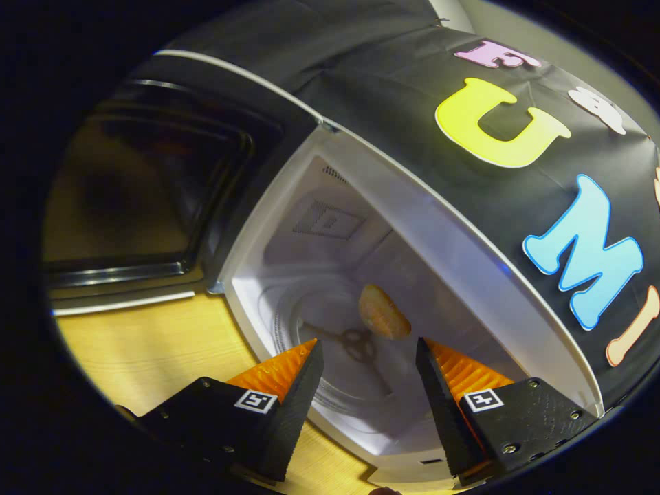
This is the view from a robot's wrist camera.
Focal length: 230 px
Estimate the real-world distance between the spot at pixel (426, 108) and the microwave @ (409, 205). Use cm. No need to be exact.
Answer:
56 centimeters
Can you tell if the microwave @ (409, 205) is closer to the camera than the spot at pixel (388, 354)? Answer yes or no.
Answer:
yes
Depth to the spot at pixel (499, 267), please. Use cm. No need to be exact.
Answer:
8 centimeters
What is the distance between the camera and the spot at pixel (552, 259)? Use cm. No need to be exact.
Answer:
29 centimeters
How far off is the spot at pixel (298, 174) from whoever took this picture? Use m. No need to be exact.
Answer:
0.18 meters
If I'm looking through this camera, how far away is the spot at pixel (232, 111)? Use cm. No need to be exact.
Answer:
11 centimeters
